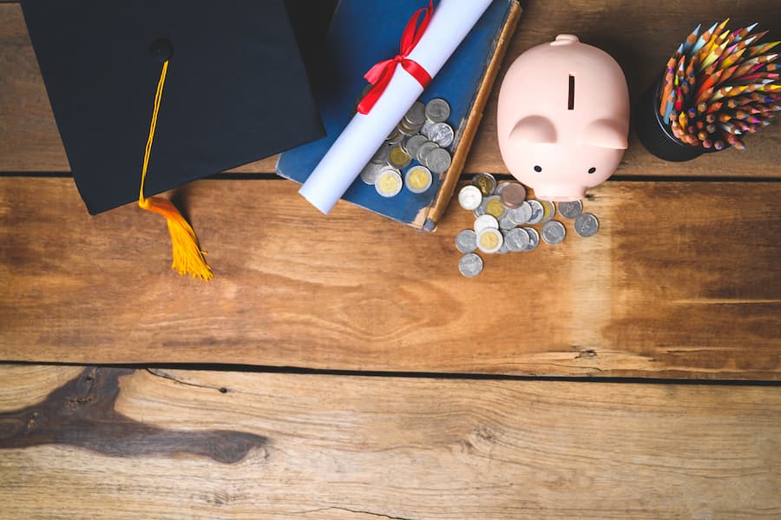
In this image, is the yellow tassel at x=169, y=211 narrower than 2.1 inches? (yes/no) -> yes
With the gripper opened to 6 inches, will the piggy bank at x=563, y=118 fit between the fingers? (yes/no) -> yes
Which of these is bigger in the real scene: the piggy bank ear at x=534, y=130 or the pile of coins at x=511, y=220? -> the pile of coins
Of the yellow tassel at x=169, y=211 and the piggy bank ear at x=534, y=130, which has the smaller depth? -> the piggy bank ear
